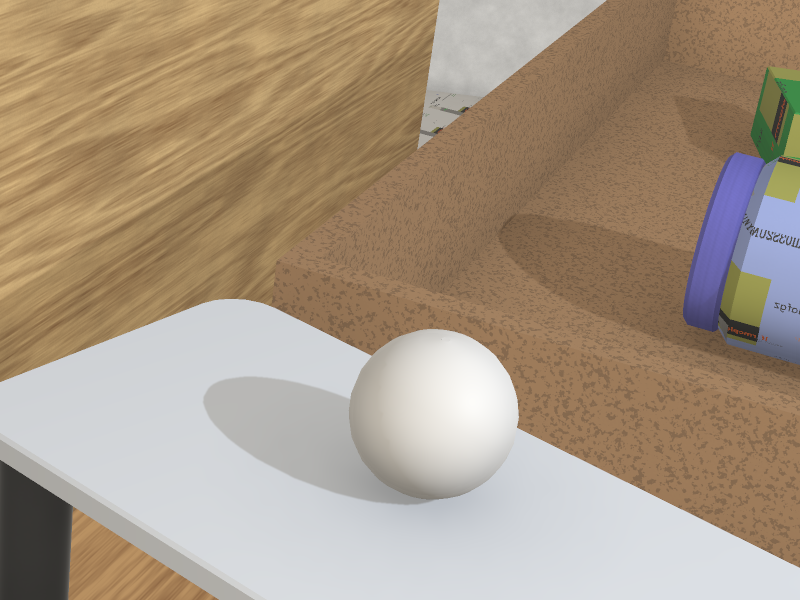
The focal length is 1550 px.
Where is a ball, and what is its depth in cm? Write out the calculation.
Position in the image: (433, 414)
Opposite edges: (395, 489), (471, 338)
Size in the image = √((471 - 395)² + (489 - 338)²) = 169 px
True size ≈ 4.2 cm
Distance = focal length × true size / size in the image = 1550 × 4.2 / 169 = 38.5 cm
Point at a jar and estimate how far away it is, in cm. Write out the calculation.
Position in the image: (750, 258)
Opposite edges: (741, 153), (741, 347)
Size in the image = 347 - 153 = 194 px
True size ≈ 7.9 cm
Distance = focal length × true size / size in the image = 1550 × 7.9 / 194 = 63.1 cm
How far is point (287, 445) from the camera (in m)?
0.411
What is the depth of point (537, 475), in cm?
41.4
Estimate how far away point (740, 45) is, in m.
1.013
